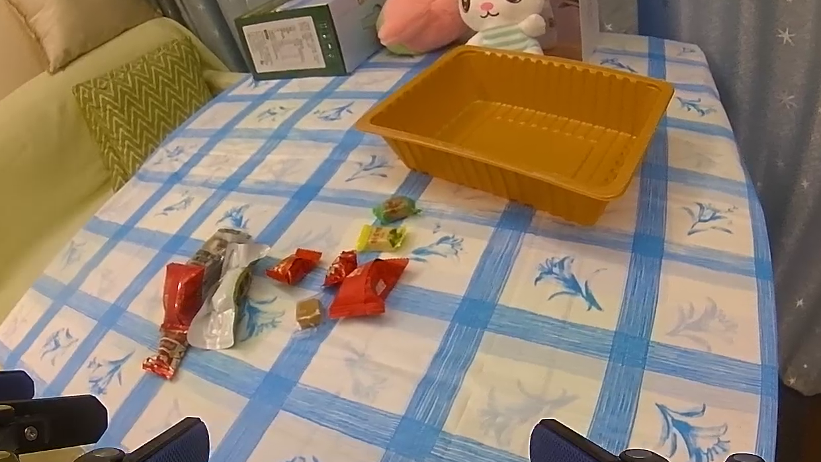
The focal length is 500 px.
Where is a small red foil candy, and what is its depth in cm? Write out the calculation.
Pixel: (302, 263)
Edges: (277, 280), (319, 251)
Size in pixels = √((319 − 277)² + (280 − 251)²) = 51 px
Real size ≈ 4.7 cm
Distance from the camera = focal length × real size / size in pixels = 500 × 4.7 / 51 = 46.1 cm
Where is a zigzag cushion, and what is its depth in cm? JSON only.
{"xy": [140, 101], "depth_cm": 127.7}
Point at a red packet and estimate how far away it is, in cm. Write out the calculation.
Pixel: (343, 266)
Edges: (323, 285), (356, 253)
Size in pixels = √((356 − 323)² + (285 − 253)²) = 46 px
Real size ≈ 3.9 cm
Distance from the camera = focal length × real size / size in pixels = 500 × 3.9 / 46 = 42.4 cm
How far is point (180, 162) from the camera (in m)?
0.675
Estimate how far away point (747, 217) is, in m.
0.357
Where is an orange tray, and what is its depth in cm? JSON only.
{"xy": [552, 134], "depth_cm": 49.6}
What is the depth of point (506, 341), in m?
0.348
